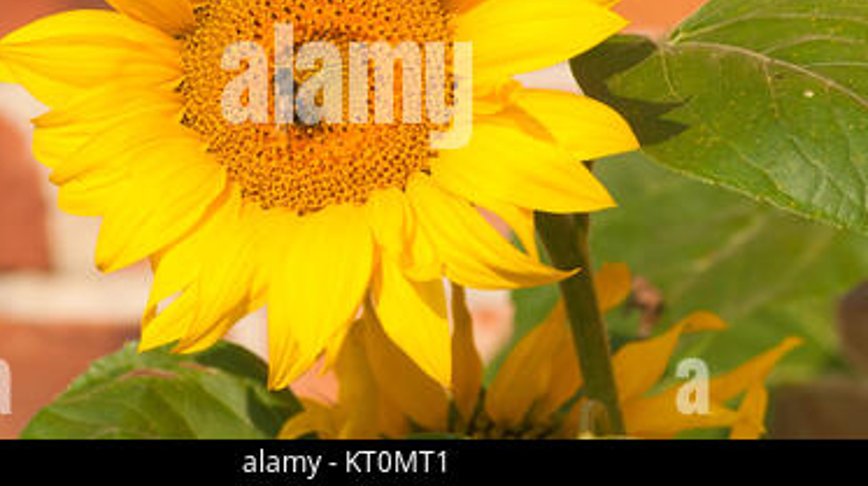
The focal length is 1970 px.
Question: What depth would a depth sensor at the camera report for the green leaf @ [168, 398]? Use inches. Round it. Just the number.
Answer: 22

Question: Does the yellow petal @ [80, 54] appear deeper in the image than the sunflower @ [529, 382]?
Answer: no

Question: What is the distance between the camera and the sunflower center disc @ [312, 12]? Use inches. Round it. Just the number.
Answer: 20

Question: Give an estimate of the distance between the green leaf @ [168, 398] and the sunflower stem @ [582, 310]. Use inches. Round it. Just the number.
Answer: 5

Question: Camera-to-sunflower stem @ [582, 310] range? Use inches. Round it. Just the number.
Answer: 20

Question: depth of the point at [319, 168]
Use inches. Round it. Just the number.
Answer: 20

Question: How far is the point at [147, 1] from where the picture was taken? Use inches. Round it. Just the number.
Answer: 19

